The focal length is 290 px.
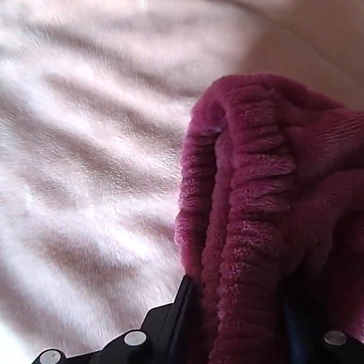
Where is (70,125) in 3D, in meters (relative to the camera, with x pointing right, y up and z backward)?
(-0.071, 0.036, -0.171)

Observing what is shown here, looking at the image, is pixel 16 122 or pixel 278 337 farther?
pixel 16 122

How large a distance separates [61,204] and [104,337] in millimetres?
78

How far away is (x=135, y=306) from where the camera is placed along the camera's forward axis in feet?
0.47

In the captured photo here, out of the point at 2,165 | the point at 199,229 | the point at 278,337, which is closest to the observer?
the point at 278,337

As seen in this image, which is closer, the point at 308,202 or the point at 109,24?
the point at 308,202

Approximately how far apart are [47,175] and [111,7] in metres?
0.13

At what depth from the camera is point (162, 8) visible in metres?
0.19

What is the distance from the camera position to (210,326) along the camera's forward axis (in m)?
0.09

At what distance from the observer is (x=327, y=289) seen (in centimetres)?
9.8

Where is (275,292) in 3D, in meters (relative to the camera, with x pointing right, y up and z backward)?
(0.030, -0.036, -0.087)

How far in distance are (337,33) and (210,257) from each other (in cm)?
22.9

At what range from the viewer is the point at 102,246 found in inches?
6.06

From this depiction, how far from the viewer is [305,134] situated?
0.338 ft

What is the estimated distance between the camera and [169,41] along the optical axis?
0.18m

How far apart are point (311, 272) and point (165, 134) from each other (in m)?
0.11

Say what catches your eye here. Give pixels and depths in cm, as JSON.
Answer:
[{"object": "ribbed elastic waistband", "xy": [239, 200], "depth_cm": 9.9}]

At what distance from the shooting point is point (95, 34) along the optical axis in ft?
0.60
